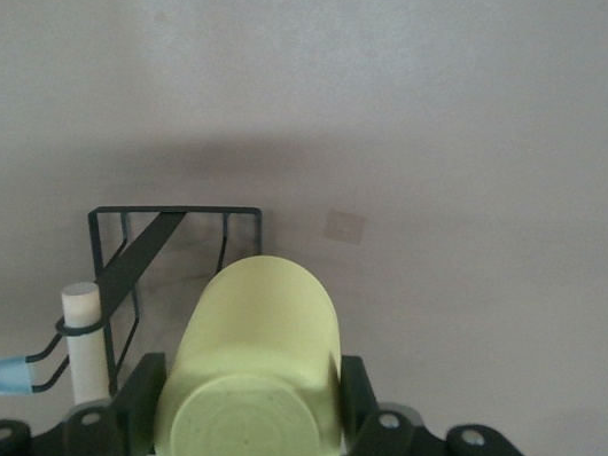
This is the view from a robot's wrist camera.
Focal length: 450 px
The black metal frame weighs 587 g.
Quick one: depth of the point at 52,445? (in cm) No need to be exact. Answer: 11
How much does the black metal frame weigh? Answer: The black metal frame weighs 587 g.
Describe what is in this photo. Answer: A pale yellow cup sits between the black jaws of a gripper, above a plain greyish surface. To the left is a black metal frame with a white object beside it, and something light blue is at the left edge.
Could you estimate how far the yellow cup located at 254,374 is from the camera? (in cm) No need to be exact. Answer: 12
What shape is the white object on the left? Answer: It is a slim cylinder.
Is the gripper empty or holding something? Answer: Holding something
